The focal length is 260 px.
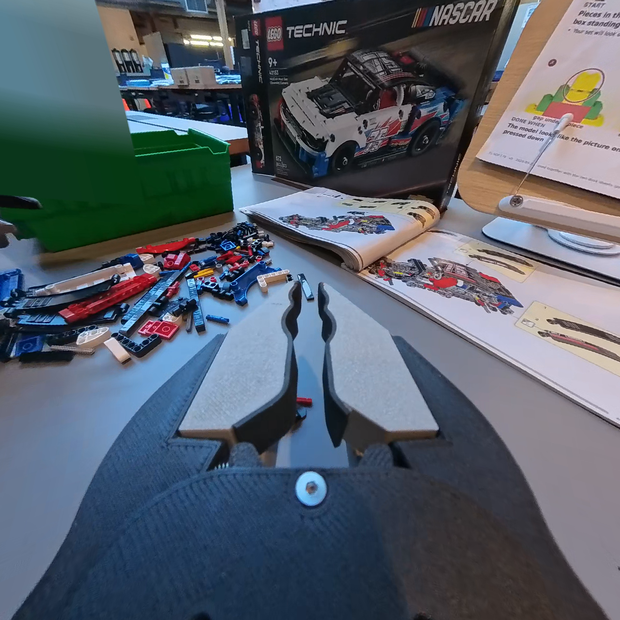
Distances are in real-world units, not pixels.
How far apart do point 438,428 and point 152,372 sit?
0.724ft

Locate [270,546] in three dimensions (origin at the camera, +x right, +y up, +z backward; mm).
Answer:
(-7, -39, -43)

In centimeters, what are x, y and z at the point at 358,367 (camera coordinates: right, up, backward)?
(1.5, -1.8, -8.2)

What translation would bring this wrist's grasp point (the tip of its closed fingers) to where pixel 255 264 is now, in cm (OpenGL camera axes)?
(-6.3, 3.9, -15.3)

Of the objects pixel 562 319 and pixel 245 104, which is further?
pixel 245 104

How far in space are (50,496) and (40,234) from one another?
1.104 feet

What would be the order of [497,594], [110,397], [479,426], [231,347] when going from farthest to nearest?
1. [110,397]
2. [231,347]
3. [479,426]
4. [497,594]

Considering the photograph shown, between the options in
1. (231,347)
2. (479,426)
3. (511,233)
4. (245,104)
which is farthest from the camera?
(245,104)

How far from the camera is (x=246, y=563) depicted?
0.134 feet

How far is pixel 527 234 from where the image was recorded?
0.39m

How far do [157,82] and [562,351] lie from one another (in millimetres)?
4454

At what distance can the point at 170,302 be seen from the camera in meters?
0.28

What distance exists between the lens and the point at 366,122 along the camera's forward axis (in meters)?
0.44

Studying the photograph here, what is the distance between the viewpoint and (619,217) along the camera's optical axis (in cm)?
24.8

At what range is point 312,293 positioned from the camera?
28.6cm

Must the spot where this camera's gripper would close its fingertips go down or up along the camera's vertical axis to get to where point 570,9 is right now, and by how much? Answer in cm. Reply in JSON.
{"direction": "up", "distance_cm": 29.3}

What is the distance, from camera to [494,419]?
0.18 m

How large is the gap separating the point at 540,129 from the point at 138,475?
438 mm

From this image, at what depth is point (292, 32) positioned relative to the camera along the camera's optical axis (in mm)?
433

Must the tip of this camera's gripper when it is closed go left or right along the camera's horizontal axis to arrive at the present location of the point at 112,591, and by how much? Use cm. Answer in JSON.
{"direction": "left", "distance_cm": 2.9}

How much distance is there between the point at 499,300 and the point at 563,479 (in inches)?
6.72

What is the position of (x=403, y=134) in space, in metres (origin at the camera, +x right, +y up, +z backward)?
(0.149, 0.278, -0.413)

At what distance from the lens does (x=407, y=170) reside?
0.43 metres

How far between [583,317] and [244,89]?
0.68m

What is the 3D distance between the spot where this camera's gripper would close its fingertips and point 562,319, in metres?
0.27

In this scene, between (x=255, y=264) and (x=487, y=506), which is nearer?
(x=487, y=506)

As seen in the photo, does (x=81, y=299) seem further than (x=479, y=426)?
Yes
